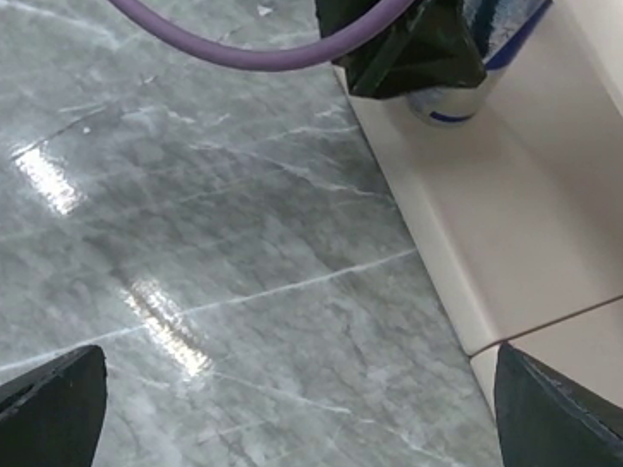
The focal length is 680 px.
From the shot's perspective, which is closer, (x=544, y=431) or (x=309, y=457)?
(x=544, y=431)

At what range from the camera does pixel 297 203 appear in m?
0.444

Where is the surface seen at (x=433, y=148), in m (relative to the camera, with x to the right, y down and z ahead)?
(0.080, -0.055, 0.445)

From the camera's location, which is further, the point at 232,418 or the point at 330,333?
the point at 330,333

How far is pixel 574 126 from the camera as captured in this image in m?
0.471

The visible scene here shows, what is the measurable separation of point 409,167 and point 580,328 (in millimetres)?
146

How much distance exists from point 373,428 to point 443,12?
229 millimetres

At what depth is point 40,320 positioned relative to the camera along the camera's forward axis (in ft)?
1.277

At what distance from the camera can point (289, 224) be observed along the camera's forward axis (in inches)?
17.20

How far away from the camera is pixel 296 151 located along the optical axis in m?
0.460

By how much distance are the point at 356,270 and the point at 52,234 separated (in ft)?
0.617

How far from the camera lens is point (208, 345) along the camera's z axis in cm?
39.6

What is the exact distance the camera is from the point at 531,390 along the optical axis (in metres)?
0.120

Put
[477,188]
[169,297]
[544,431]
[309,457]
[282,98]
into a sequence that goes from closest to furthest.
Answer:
[544,431], [309,457], [169,297], [477,188], [282,98]

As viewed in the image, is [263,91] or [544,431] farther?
[263,91]

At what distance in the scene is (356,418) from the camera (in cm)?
39.0

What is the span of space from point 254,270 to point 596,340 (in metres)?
0.213

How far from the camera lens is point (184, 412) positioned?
1.240ft

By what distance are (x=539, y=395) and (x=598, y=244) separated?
0.352 meters

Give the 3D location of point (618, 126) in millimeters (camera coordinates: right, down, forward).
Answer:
(217, -75, 477)

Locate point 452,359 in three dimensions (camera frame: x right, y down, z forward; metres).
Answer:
(0.087, 0.078, 0.413)

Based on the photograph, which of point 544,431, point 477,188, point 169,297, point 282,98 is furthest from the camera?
point 282,98

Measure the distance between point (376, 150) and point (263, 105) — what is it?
3.31 inches
